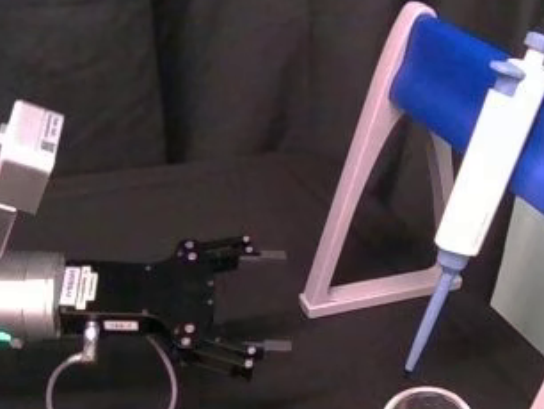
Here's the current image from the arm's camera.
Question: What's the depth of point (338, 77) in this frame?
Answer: Approx. 36.4 in

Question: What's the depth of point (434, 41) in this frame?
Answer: Approx. 20.2 in

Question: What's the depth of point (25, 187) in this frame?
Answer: Approx. 14.6 in

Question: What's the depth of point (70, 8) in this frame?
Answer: Approx. 31.2 in

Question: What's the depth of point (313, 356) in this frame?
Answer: Approx. 23.4 in

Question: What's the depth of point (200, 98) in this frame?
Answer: Approx. 35.6 in

